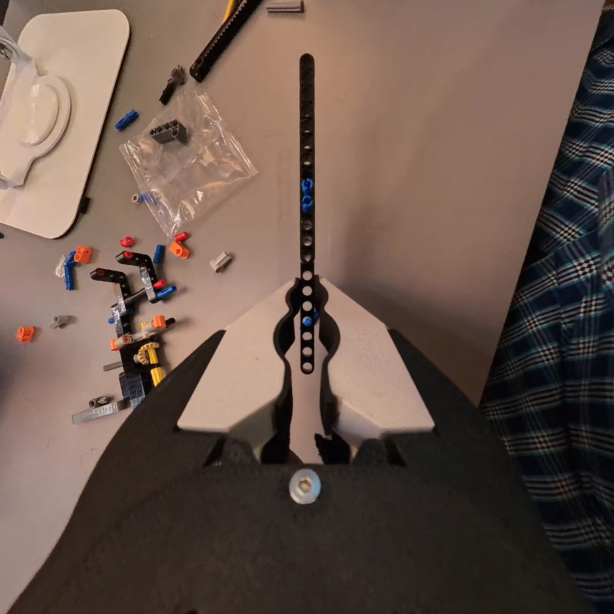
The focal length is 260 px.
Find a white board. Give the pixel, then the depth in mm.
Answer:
(59, 109), 251 mm

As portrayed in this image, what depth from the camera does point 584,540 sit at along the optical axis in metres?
0.122

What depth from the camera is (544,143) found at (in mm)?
143

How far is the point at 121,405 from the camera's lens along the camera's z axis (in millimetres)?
205

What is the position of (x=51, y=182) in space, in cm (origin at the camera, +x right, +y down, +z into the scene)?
(-25.1, -12.2, 25.3)

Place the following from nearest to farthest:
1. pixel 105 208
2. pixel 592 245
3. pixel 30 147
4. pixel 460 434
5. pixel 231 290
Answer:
1. pixel 460 434
2. pixel 592 245
3. pixel 231 290
4. pixel 105 208
5. pixel 30 147

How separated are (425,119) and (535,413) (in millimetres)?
184

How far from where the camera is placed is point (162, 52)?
0.753ft

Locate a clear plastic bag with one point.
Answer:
(186,156)

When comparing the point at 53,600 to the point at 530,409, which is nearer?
the point at 53,600

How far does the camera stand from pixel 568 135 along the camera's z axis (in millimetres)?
168

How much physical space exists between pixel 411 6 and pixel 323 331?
227 mm

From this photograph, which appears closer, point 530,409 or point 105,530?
point 105,530

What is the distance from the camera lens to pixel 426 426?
6.4 centimetres

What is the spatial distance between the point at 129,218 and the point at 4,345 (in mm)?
192

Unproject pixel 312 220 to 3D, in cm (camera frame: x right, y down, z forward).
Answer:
(0.3, -4.2, 12.5)

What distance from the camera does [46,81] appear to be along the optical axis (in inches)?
10.19

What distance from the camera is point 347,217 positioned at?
172 mm
